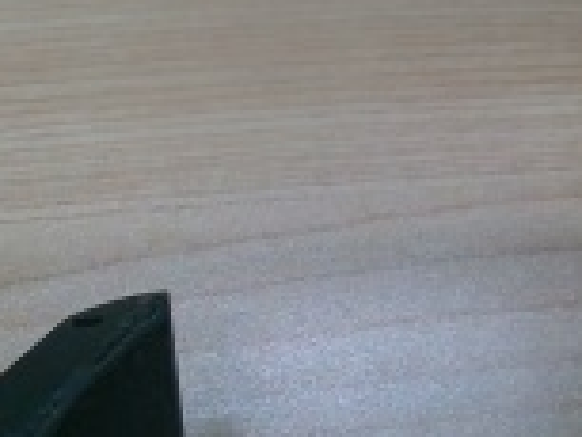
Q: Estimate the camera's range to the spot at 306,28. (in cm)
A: The spot at 306,28 sits about 14.5 centimetres away.
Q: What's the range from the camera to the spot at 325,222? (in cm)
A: The depth is 12.3 centimetres.
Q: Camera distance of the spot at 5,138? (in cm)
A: The spot at 5,138 sits about 13.8 centimetres away.
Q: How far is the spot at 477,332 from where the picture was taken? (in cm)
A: It's about 11.0 centimetres away.
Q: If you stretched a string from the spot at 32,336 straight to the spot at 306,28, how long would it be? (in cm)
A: About 6.7 centimetres apart.
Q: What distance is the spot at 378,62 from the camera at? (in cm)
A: It's about 13.9 centimetres away.
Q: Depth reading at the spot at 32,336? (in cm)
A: Around 11.8 centimetres.
